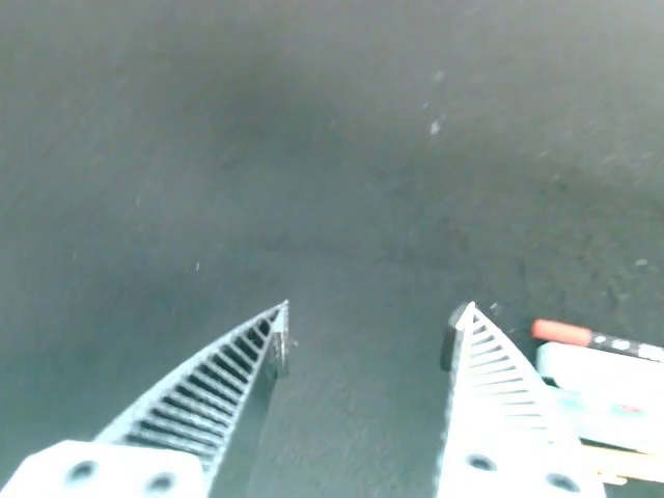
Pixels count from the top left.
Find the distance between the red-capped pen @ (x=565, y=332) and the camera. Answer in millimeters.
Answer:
224 millimeters from the camera.
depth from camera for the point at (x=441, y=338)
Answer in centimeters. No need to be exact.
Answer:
24 centimeters from the camera.
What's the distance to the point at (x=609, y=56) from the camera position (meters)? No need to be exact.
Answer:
I'd estimate 0.30 meters.
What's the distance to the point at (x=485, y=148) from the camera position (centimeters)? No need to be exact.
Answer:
Depth: 28 centimeters.
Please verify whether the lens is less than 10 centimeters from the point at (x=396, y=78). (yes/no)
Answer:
no
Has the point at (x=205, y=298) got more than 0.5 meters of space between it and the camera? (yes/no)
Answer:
no
